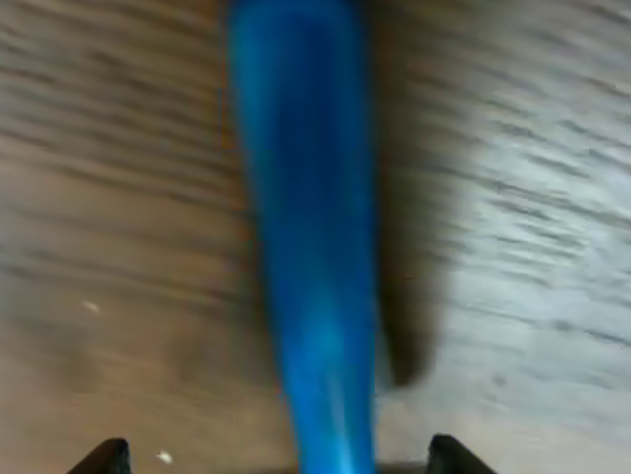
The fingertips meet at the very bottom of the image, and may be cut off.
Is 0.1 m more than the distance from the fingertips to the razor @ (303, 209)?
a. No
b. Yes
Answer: b
